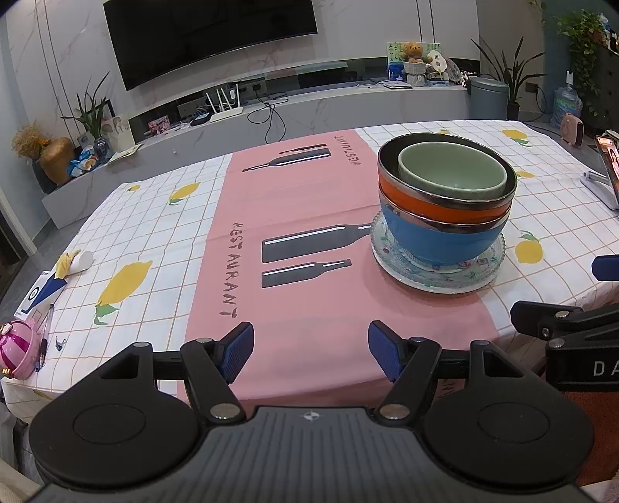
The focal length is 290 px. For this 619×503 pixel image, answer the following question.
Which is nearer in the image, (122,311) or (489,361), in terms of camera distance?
(489,361)

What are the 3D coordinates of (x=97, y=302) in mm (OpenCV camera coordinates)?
(-309, 64, 334)

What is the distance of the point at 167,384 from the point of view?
0.22 meters

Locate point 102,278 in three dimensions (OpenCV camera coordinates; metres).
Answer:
(-0.331, 0.030, 0.373)

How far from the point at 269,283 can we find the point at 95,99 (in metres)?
2.06

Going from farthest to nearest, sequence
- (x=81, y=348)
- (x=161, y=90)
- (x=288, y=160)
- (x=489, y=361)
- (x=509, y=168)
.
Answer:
(x=161, y=90), (x=288, y=160), (x=81, y=348), (x=509, y=168), (x=489, y=361)

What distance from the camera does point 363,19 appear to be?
1.28 metres

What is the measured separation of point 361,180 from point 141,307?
36.9 centimetres

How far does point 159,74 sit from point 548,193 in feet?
6.13

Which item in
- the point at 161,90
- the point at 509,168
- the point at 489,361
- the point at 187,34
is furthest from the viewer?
the point at 161,90

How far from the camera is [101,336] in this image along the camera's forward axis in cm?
28.5

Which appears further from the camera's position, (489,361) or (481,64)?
(481,64)

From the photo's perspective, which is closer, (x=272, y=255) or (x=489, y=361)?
(x=489, y=361)

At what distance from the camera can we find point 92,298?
0.34 meters

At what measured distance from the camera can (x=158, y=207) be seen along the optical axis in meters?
0.51

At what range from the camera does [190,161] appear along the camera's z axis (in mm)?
1536

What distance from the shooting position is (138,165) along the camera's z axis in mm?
1492

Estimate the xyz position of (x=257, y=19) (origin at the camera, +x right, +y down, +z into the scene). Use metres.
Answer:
(-0.293, -1.321, 1.163)

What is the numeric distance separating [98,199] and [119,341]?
6.114 feet

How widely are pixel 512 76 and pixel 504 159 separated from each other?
203.9cm

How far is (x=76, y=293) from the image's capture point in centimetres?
36.0

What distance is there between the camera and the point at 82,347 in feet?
0.90

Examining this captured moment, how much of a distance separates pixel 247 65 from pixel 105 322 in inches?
66.16
